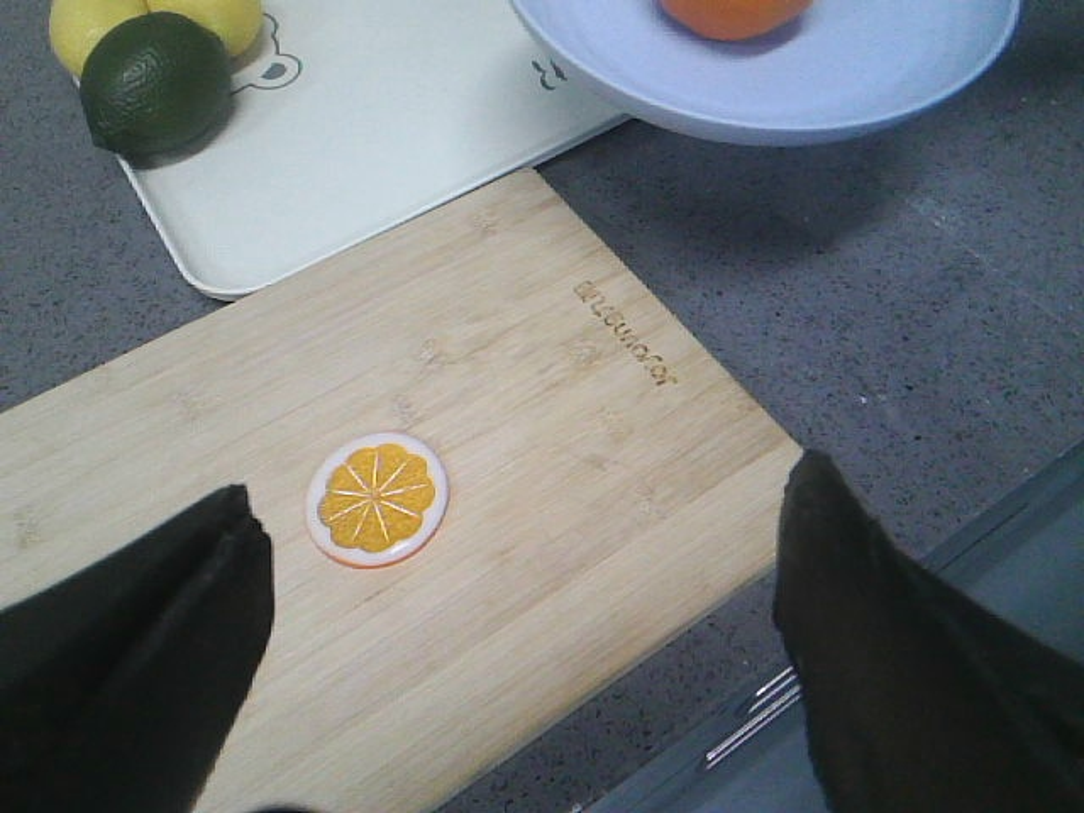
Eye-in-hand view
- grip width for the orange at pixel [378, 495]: 5.5 centimeters
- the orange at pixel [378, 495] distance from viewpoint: 33.1 centimeters
